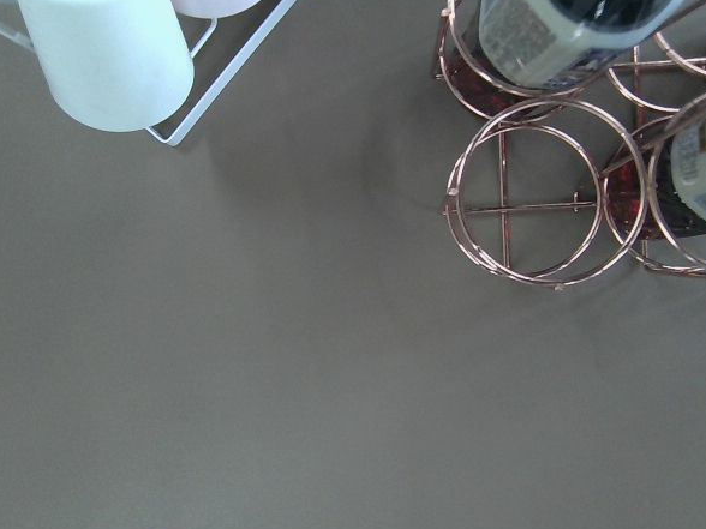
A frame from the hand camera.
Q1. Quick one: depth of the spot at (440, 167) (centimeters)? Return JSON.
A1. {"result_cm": 36.7}

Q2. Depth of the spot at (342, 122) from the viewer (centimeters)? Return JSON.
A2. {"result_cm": 37.3}

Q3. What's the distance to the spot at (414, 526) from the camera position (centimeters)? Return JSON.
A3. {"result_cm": 37.5}

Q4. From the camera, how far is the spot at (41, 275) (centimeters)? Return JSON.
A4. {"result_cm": 39.4}

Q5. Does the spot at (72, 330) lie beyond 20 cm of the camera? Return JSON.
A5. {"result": true}

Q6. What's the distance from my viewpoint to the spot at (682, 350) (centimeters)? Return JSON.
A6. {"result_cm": 35.4}

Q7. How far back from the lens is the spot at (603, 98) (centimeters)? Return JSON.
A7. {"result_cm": 35.3}

